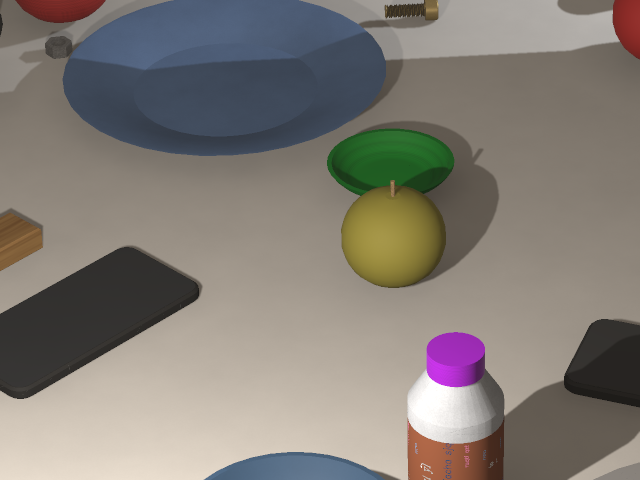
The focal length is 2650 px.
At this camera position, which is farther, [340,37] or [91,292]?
[340,37]

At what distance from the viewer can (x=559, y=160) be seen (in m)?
1.70

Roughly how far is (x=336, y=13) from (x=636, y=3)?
0.692 feet

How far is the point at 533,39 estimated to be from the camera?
6.001ft

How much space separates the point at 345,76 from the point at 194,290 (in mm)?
260

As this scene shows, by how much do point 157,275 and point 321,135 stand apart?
17.2 centimetres

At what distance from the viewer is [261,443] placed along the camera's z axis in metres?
1.46

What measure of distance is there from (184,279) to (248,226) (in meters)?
0.08

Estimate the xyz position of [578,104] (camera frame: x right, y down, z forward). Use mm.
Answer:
(171, -90, 1755)

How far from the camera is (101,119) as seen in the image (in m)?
1.73

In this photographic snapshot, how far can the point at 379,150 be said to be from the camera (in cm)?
170.1

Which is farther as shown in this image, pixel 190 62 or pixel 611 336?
pixel 190 62

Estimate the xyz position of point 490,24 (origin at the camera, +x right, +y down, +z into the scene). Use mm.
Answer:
(119, -150, 1848)

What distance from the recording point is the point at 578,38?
182.9 cm

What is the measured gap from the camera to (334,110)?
1.73m

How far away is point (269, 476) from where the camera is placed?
1.40 meters

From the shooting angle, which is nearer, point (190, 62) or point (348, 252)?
point (348, 252)
